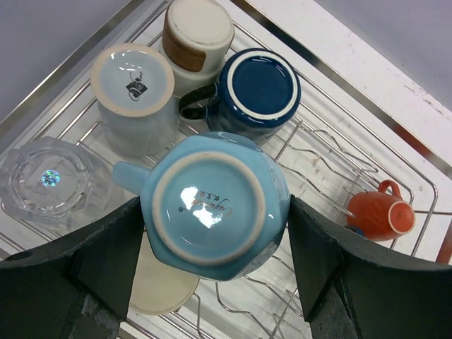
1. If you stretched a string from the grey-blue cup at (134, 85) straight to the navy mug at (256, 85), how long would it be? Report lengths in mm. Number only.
111
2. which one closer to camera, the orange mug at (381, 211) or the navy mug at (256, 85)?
navy mug
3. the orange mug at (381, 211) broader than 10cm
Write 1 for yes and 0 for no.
0
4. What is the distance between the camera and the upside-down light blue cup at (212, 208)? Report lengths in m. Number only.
0.118
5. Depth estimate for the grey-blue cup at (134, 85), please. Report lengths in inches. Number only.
9.0
